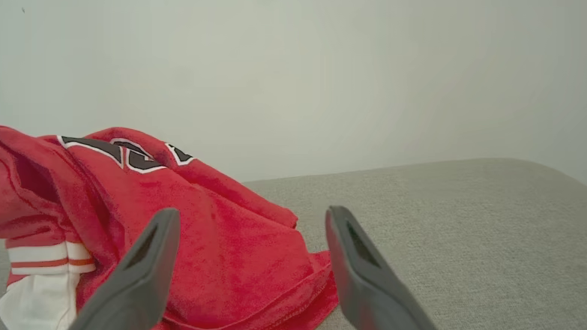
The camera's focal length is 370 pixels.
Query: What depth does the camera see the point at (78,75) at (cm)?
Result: Estimated at 55.8 cm.
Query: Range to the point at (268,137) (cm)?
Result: 61.4 cm from the camera.
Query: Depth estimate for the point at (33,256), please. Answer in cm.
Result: Somewhere near 20.5 cm.
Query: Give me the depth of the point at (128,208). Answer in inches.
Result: 8.1 in from the camera.
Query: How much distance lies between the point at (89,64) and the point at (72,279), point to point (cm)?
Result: Looks like 45.0 cm.
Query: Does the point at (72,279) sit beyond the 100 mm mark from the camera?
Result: yes
